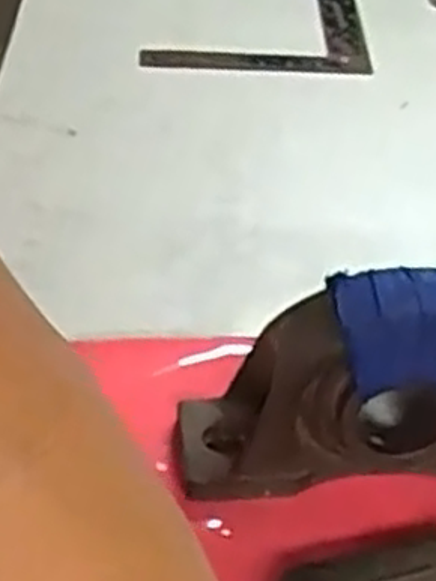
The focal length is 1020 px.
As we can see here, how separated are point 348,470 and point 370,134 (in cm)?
45.0

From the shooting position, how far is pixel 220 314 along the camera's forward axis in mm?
774

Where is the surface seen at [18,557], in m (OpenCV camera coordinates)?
(-0.048, 0.065, 0.245)

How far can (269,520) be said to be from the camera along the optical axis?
563 mm

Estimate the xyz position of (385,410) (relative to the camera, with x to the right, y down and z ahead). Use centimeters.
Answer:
(8.8, 6.3, 53.6)

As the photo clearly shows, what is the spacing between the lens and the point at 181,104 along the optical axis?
3.701 feet

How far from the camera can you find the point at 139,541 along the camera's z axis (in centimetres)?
25.5

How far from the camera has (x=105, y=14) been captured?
1.21 meters

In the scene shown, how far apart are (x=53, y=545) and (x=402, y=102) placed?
722 millimetres

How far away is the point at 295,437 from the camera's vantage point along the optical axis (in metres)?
0.53

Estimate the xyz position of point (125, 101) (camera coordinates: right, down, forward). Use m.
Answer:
(-0.110, -0.224, 1.213)

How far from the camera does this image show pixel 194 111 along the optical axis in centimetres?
111.7

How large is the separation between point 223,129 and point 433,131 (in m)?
0.28

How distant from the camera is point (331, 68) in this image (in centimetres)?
90.7

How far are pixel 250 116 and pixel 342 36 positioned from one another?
0.496 ft

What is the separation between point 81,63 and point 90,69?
0.01 meters

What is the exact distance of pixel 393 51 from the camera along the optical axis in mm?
1031

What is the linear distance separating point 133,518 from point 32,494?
0.091 ft
